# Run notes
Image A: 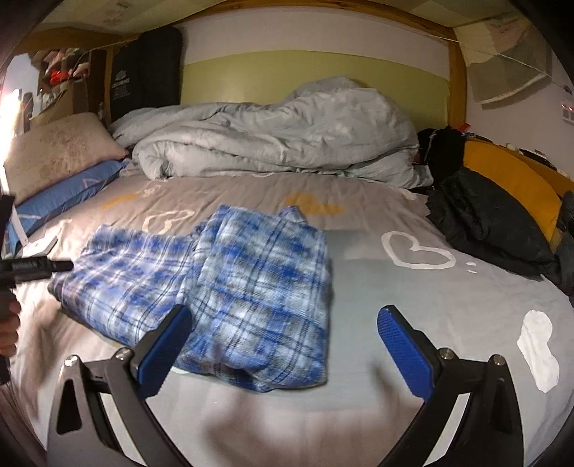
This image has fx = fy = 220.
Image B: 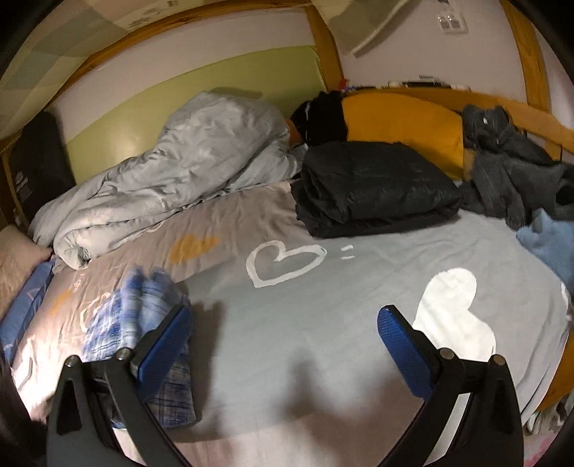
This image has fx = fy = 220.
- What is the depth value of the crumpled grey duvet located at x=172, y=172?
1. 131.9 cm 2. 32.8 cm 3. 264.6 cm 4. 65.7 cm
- 4.
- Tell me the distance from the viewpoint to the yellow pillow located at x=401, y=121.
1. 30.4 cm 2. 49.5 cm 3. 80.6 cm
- 2.
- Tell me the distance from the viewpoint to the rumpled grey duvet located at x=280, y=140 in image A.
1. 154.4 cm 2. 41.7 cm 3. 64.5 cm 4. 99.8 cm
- 3.
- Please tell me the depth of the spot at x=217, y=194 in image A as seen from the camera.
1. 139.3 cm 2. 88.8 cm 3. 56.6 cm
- 3.
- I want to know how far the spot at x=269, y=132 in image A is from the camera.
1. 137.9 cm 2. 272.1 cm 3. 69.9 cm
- 3.
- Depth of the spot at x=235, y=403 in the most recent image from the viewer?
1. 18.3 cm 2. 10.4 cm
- 1.
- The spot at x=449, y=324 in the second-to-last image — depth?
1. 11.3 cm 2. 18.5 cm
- 2.
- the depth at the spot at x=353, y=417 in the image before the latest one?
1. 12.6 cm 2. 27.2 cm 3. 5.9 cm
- 1.
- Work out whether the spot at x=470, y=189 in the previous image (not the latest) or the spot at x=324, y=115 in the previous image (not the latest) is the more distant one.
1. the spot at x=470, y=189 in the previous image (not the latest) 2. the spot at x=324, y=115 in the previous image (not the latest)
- 2.
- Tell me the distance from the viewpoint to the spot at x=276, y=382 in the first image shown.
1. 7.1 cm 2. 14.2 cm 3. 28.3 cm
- 2.
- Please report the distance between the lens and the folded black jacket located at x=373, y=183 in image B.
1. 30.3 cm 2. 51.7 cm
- 1.
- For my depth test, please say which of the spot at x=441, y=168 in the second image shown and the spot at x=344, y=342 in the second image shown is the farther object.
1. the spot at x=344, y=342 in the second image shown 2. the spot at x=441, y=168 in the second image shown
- 2.
